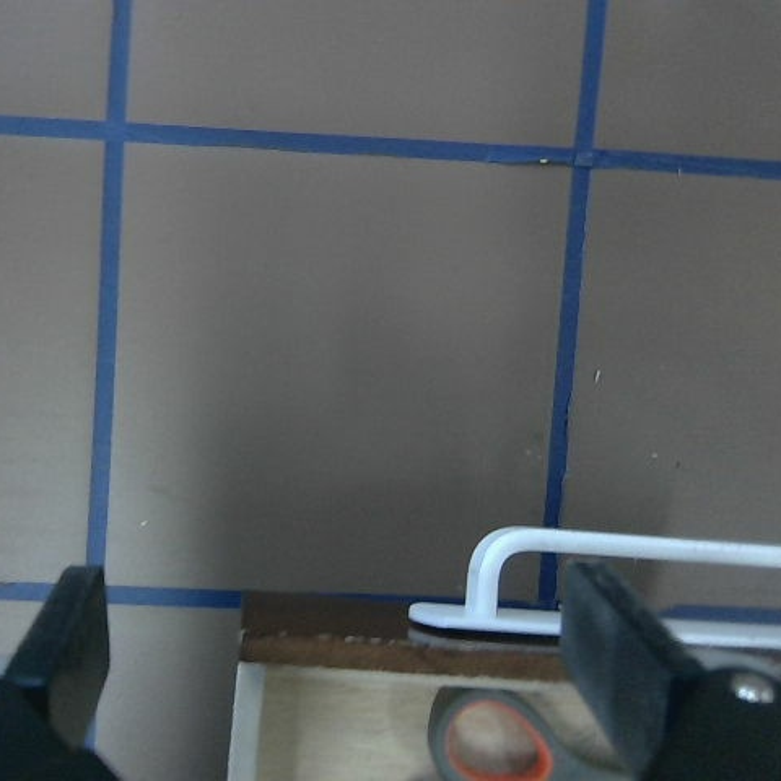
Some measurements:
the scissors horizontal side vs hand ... right
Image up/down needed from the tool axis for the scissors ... down
